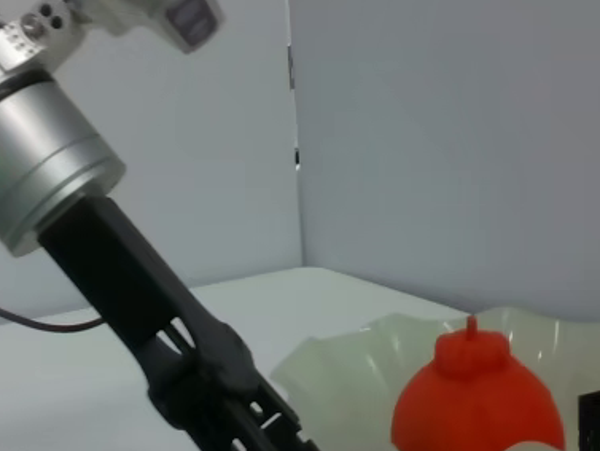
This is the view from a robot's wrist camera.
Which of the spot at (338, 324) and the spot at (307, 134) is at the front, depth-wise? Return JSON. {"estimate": "spot at (338, 324)"}
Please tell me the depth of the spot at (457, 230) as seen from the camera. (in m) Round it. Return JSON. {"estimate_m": 0.81}
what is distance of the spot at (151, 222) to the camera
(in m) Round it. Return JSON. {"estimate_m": 0.92}
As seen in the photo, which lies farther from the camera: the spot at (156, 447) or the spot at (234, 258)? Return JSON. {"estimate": "spot at (234, 258)"}
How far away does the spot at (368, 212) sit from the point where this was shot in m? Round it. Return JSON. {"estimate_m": 0.91}
